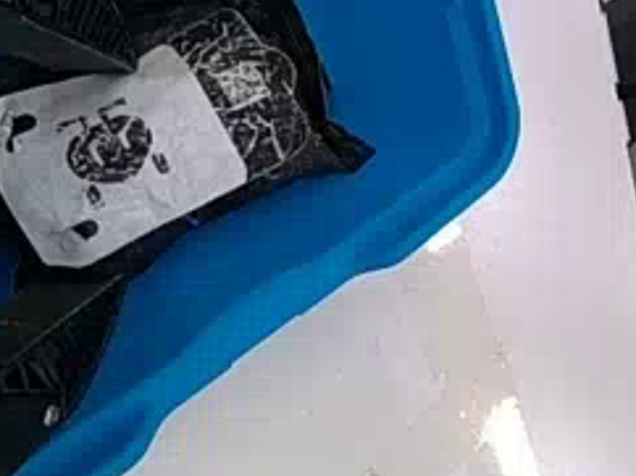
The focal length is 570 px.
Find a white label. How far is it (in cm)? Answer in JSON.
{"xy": [109, 151], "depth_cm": 15.6}
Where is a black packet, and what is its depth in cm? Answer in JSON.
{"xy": [240, 35], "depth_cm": 17.9}
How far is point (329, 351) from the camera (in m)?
0.265
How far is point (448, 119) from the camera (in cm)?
21.0
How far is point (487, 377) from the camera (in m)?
0.329
